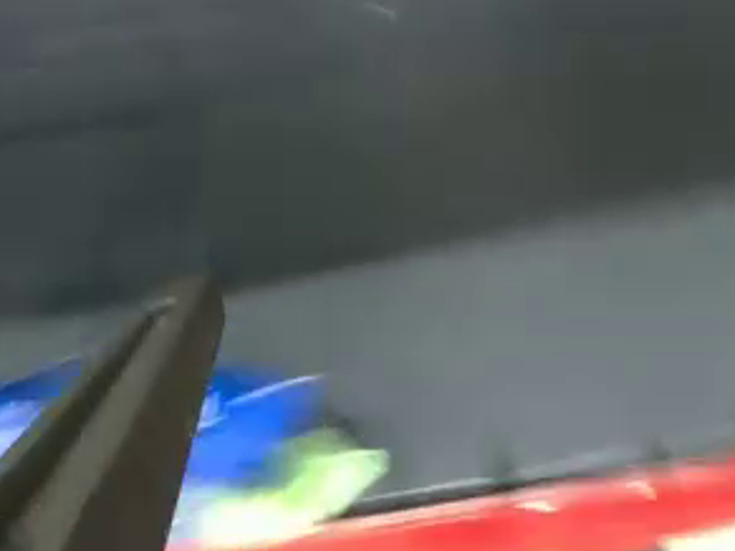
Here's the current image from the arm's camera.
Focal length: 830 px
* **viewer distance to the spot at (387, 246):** 44.9 centimeters.
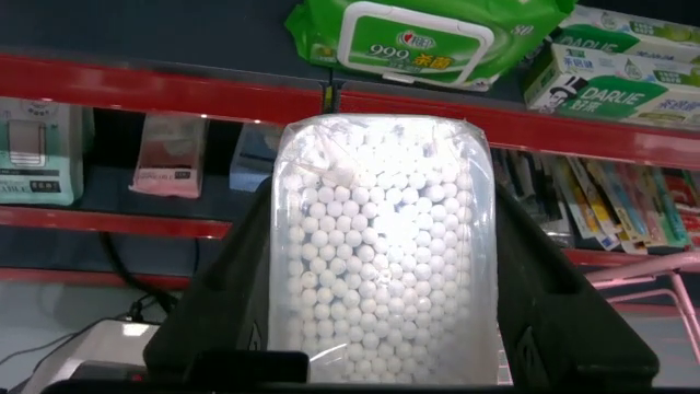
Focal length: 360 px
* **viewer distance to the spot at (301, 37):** 32.6 centimeters.
